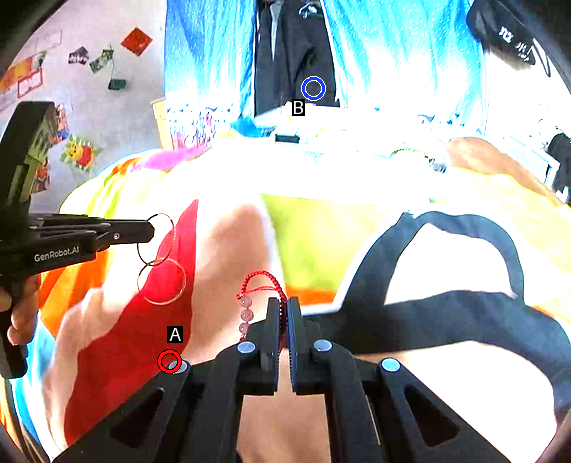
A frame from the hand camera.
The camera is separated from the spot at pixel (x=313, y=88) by 32 inches.
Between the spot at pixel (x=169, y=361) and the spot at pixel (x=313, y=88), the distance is 43 inches.
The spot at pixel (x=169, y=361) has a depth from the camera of 7 inches.
